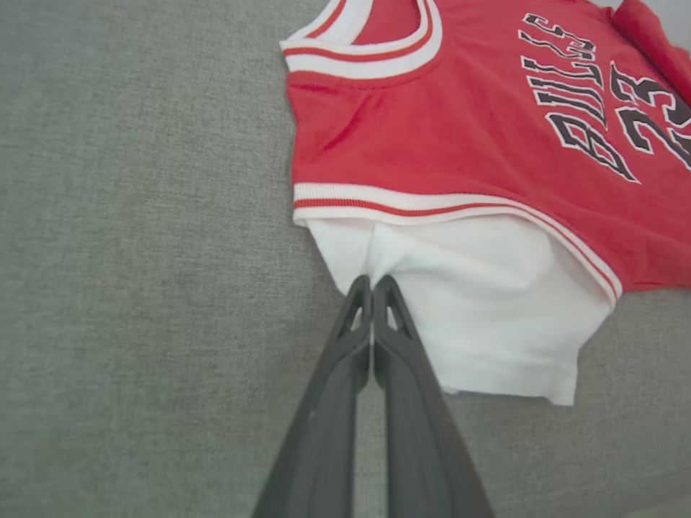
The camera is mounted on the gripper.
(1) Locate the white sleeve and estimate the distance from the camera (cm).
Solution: (x=485, y=302), 13.4 centimeters
